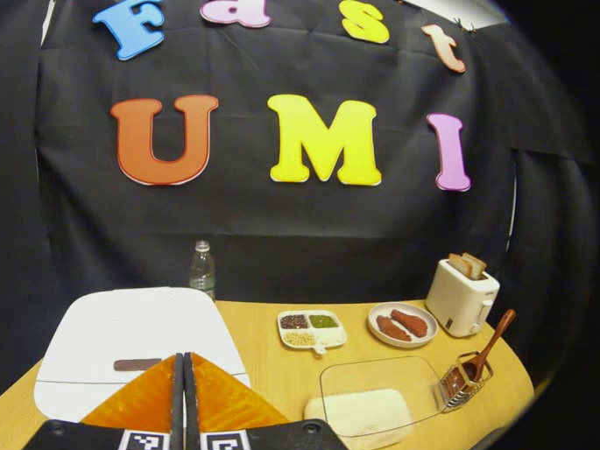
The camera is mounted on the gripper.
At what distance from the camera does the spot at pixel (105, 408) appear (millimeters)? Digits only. 62
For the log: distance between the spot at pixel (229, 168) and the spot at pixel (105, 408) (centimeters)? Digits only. 70.9
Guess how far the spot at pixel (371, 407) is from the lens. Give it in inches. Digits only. 13.4
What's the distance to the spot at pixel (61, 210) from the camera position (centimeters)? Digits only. 59.8
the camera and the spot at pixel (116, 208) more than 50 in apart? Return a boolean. False
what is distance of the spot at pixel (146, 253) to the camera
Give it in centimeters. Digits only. 69.8
